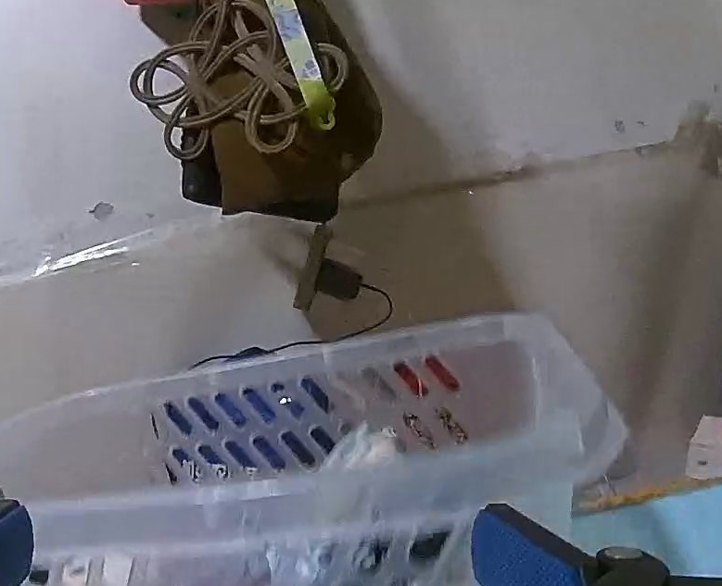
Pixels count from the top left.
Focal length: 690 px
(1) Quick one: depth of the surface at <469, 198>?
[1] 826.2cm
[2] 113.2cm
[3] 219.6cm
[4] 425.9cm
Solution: 2
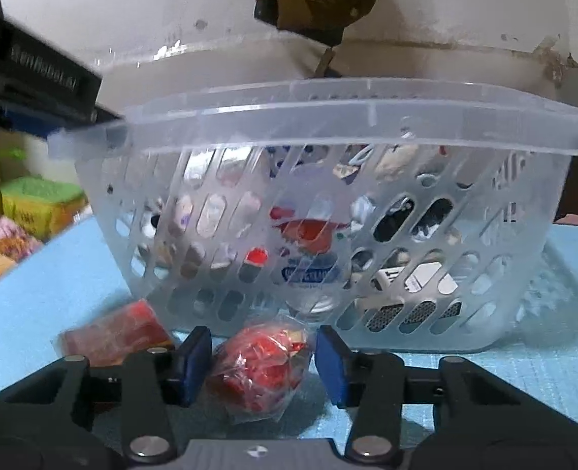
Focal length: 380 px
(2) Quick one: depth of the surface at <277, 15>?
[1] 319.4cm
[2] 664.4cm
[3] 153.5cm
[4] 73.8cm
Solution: 4
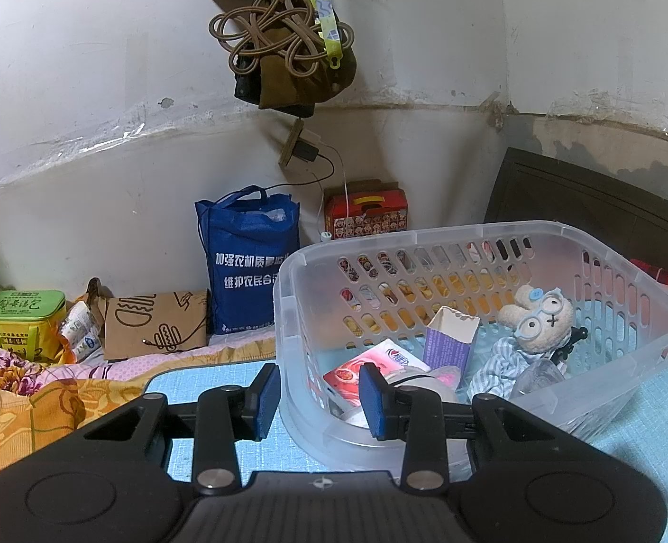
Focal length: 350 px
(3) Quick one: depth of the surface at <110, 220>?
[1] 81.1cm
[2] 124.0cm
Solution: 1
